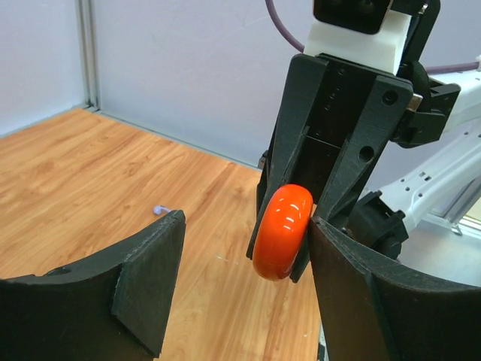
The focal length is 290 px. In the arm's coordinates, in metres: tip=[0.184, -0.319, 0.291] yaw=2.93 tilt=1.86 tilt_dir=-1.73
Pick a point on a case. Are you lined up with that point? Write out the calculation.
Case: at (283, 230)
Going straight down, the gripper lands: below the picture
Offset right in the picture ≈ 0.016 m
Offset up in the picture ≈ -0.018 m (measured parallel to the ground, though from here the point appears above the landing spot)
Picture right, in the arm's axes = (cos(yaw), sin(yaw)) = (cos(2.93), sin(2.93)) = (-0.978, 0.210)
Picture up, in the arm's axes = (-sin(yaw), cos(yaw)) = (-0.210, -0.978)
Move = offset right × picture right + offset up × picture up = 0.016 × (-0.978, 0.210) + (-0.018) × (-0.210, -0.978) = (-0.012, 0.021) m
Target = tip + move = (0.184, -0.319) + (-0.012, 0.021) = (0.172, -0.298) m
Distance to move = √((-0.012)² + 0.021²) = 0.024 m
Lined up (within 0.02 m)? 0.024 ≥ 0.02, so no
